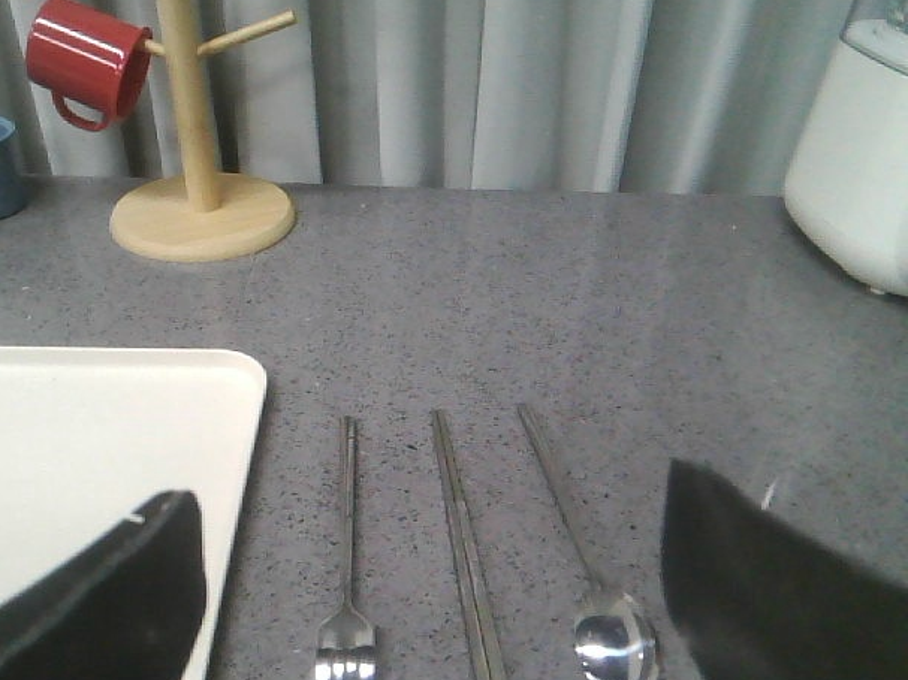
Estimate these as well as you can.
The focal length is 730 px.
Measured left/right from the fingertips, the fork seen at (347,637) sits four centimetres to the left.
To land the fingertips on the spoon seen at (617,644), translate the gripper eight centimetres to the right, seventeen centimetres down and sixteen centimetres forward.
Along the tool axis, the fork seen at (347,637) sits beyond the tool tip by fifteen centimetres.
In the gripper's camera frame, the direction toward the fork seen at (347,637) is down.
